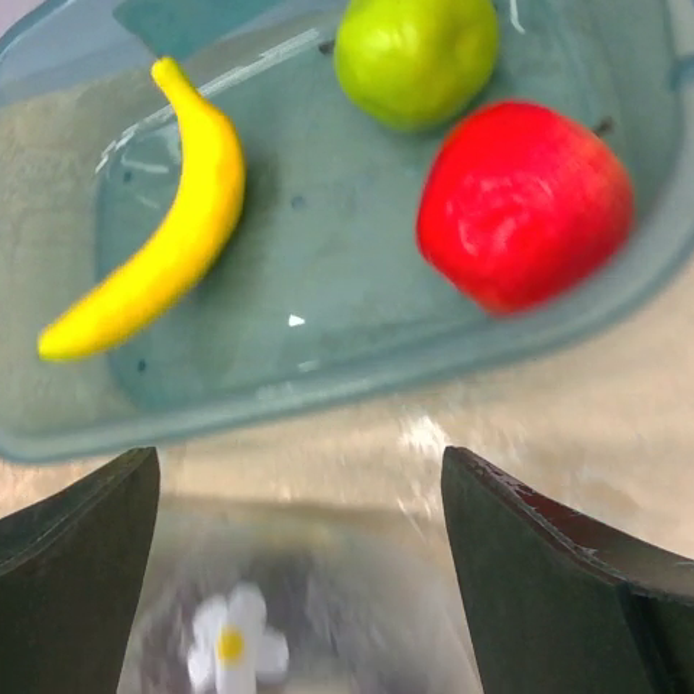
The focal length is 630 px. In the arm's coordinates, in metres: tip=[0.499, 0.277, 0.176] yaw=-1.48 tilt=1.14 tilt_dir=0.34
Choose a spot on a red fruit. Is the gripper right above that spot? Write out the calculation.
Red fruit: pixel (522, 203)
Where the gripper would land: (466, 492)
Gap right in the picture ~ 0.047 m
Gap up in the picture ~ 0.090 m
Picture right, in the arm's axes = (cos(yaw), sin(yaw)) = (cos(-1.48), sin(-1.48)) = (0.091, -0.996)
Picture up, in the arm's axes = (-sin(yaw), cos(yaw)) = (0.996, 0.091)
Move = gap right * picture right + gap up * picture up = 0.047 * (0.091, -0.996) + 0.090 * (0.996, 0.091) = (0.094, -0.039) m
New position = tip + move = (0.499, 0.277) + (0.094, -0.039) = (0.593, 0.238) m
Length of the move = sqrt(0.094**2 + (-0.039)**2) = 0.102 m
Lined up (within 0.02 m)? 0.102 >= 0.02, so no
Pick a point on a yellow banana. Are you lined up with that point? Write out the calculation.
Yellow banana: pixel (190, 232)
Where the gripper would land: (466, 492)
Gap right in the picture ~ -0.117 m
Gap up in the picture ~ 0.130 m
Picture right, in the arm's axes = (cos(yaw), sin(yaw)) = (cos(-1.48), sin(-1.48)) = (0.091, -0.996)
Picture up, in the arm's axes = (-sin(yaw), cos(yaw)) = (0.996, 0.091)
Move = gap right * picture right + gap up * picture up = -0.117 * (0.091, -0.996) + 0.130 * (0.996, 0.091) = (0.119, 0.128) m
New position = tip + move = (0.499, 0.277) + (0.119, 0.128) = (0.618, 0.405) m
Length of the move = sqrt(0.119**2 + 0.128**2) = 0.175 m
Lined up (within 0.02 m)? 0.175 >= 0.02, so no
